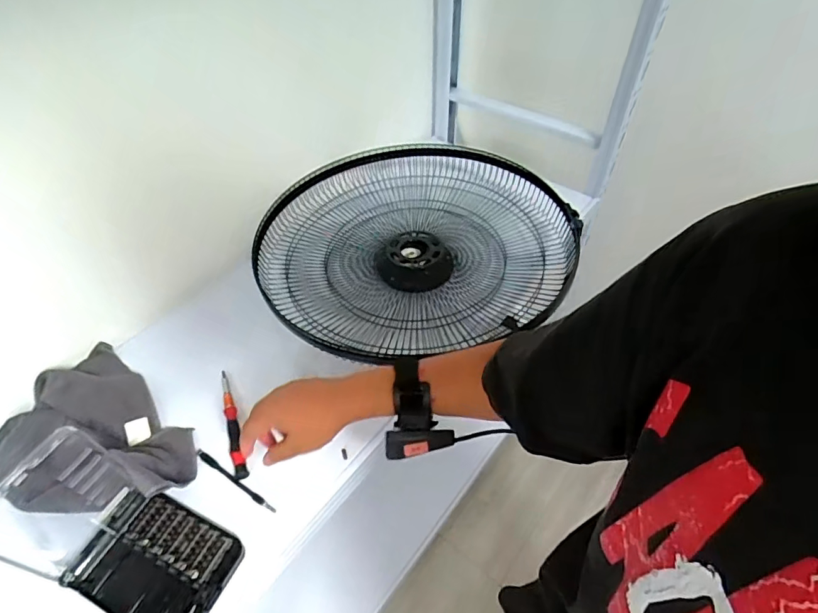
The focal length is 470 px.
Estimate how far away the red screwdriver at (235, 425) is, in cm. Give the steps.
Edge pixels: (222, 371), (241, 479)
Real span across the view: about 14.1 cm
Span in the image = sqrt((241 - 222)^2 + (479 - 371)^2) = 110 px
Distance from the camera = focal length * real span / span in the image = 470 * 14.1 / 110 = 60.2 cm
